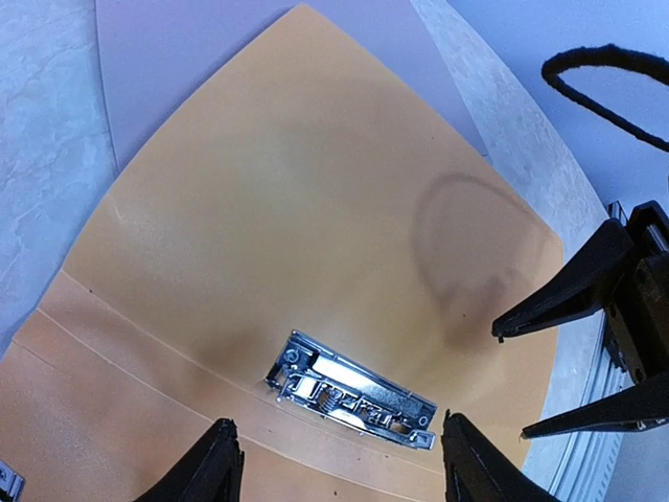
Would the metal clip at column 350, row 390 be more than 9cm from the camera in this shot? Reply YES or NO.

YES.

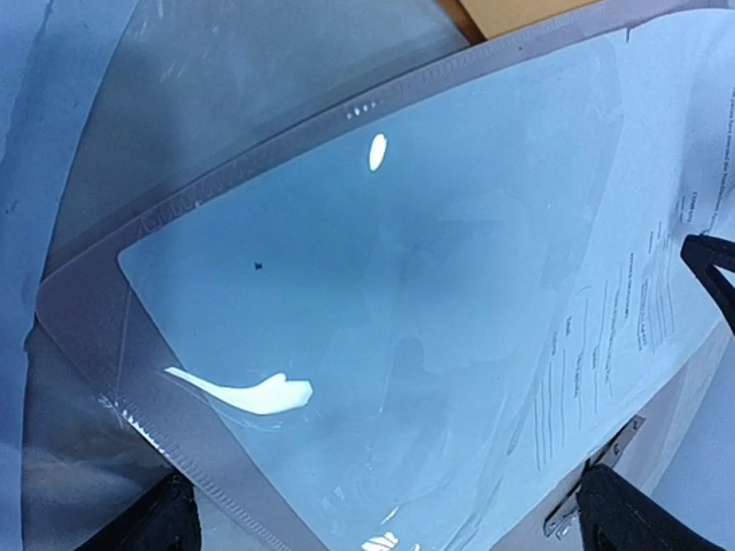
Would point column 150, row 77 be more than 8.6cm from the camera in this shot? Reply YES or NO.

NO.

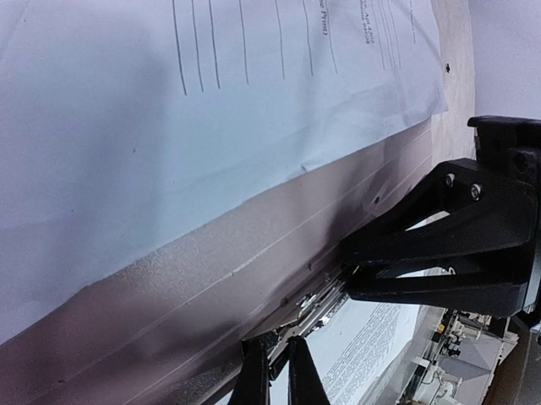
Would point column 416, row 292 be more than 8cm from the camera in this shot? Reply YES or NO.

YES.

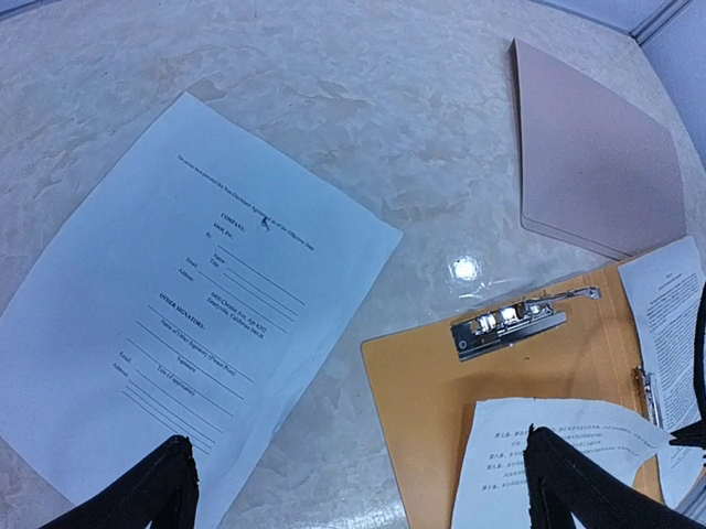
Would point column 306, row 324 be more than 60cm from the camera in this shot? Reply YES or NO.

NO.

